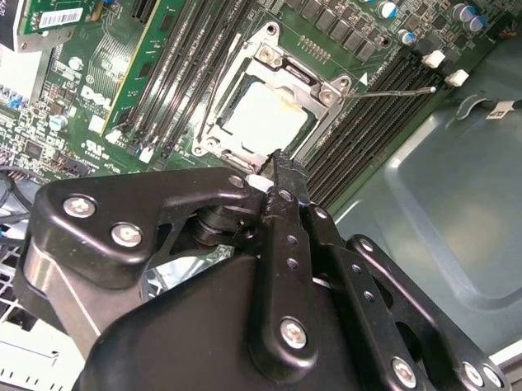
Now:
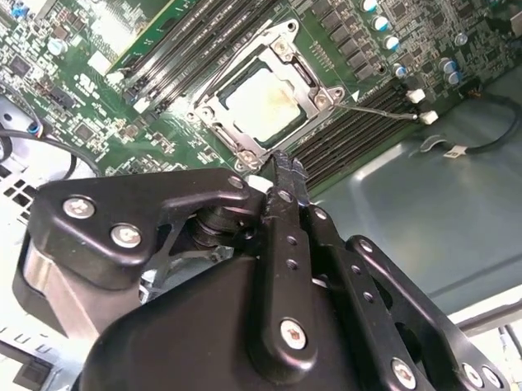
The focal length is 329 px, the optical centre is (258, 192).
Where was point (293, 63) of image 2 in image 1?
[284, 66]
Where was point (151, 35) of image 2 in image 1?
[132, 86]
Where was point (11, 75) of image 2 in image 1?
[29, 159]
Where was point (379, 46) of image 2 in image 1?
[375, 18]
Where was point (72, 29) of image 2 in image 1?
[66, 102]
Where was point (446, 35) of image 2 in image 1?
out of view
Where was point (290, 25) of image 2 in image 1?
[270, 29]
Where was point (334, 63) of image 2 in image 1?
[329, 52]
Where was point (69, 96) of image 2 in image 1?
[82, 163]
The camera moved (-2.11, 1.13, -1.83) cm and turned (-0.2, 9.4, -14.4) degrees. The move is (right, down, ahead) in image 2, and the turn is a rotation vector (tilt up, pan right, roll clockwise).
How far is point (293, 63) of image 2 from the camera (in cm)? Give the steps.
Same point in image 1: (284, 66)
Lens distortion: small
With the camera's turn undone = (284, 66) rotated by (0.2, -9.4, 14.4) degrees = (261, 69)
Shift in x = 261 − 293 = -32 px
Pixels from centre = 261 − 258 = 3 px
Depth = (focal length × move right − pixels from centre × move ahead) / shift = (329 × (-2.11) − 3 × (-1.83)) / (-32) = (-694.19 − (-5.49)) / (-32) = -688.7 / (-32) = 21.5 cm
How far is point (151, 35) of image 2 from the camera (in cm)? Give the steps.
Same point in image 1: (132, 86)
Lens distortion: small
With the camera's turn undone = (132, 86) rotated by (0.2, -9.4, 14.4) degrees = (100, 40)
Shift in x = 100 − 151 = -51 px
Pixels from centre = 100 − 258 = -158 px
Depth = (focal length × move right − pixels from centre × move ahead) / shift = (329 × (-2.11) − (-158) × (-1.83)) / (-51) = (-694.19 − 289.14) / (-51) = -983.33 / (-51) = 19.3 cm
